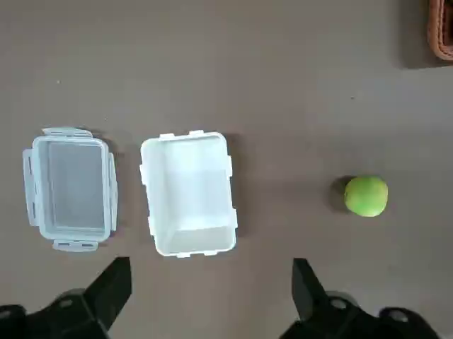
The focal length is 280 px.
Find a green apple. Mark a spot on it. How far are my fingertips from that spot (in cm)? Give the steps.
Where the fingertips would meet: pixel (213, 262), depth ~ 15.6 cm
Green apple: pixel (367, 192), depth ~ 52.4 cm
Ahead = object depth - fingertip depth = 52.4 - 15.6 = 36.8 cm
Right of the fingertips ~ 27.5 cm
Down from the fingertips ~ -1.4 cm
Distance = sqrt(ahead**2 + right**2 + down**2) = sqrt(36.8**2 + 27.5**2 + (-1.4)**2) = 46.0 cm
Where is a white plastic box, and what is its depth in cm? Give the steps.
Pixel: (71, 192)
Edges: (66, 128), (75, 251)
Size in the image = sqrt((75 - 66)**2 + (251 - 128)**2) = 123 px
True size ~ 26.5 cm
Distance = focal length * true size / size in the image = 280 * 26.5 / 123 = 60.3 cm
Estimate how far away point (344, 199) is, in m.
0.59
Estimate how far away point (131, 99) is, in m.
0.56
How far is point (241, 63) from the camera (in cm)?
54.9
